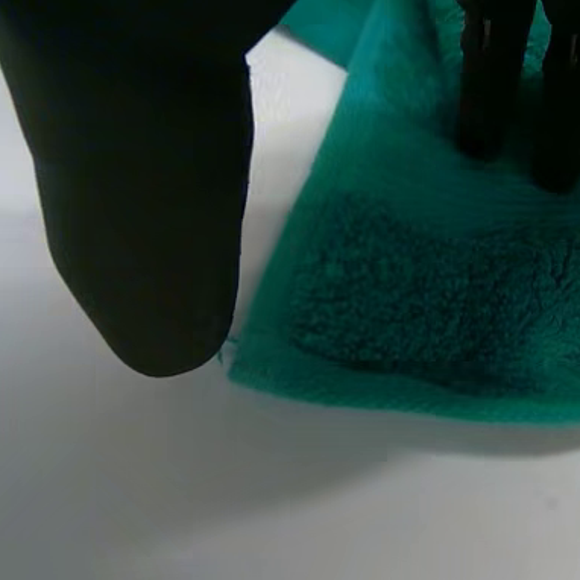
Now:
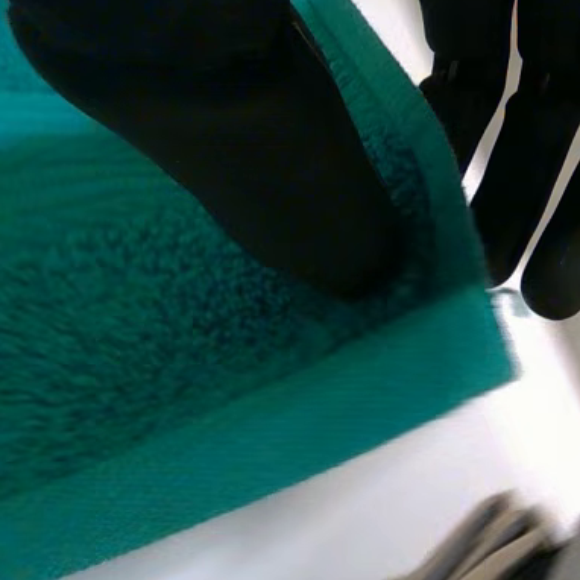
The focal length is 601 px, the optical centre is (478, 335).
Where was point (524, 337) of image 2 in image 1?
out of view
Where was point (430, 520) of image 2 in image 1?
out of view
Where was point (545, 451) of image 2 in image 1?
out of view
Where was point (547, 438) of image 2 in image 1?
out of view
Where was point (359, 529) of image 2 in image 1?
out of view
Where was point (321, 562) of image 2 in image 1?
out of view
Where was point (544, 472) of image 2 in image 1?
out of view
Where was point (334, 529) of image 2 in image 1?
out of view
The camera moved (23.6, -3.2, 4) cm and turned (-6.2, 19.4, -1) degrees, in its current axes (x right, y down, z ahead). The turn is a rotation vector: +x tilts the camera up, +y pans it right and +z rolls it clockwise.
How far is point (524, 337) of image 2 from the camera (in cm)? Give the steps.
Match in image 1: out of view, so can't triangulate
Depth ≈ 60.9 cm
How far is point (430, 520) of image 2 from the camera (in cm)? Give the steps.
Match in image 1: out of view, so can't triangulate
Depth ≈ 40.7 cm
